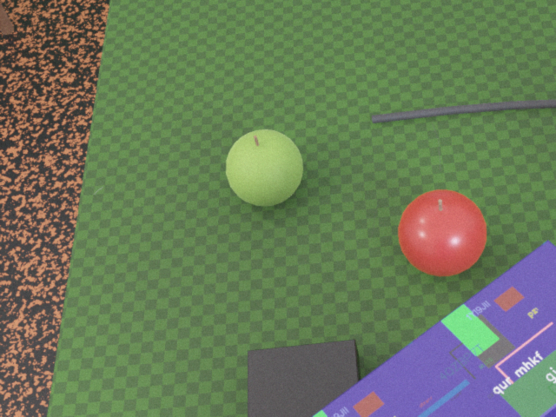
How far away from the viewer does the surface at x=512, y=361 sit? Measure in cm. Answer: 39.7
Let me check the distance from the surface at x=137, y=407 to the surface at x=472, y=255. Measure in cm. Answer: 25.6
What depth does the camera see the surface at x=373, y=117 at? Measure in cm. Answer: 77.6
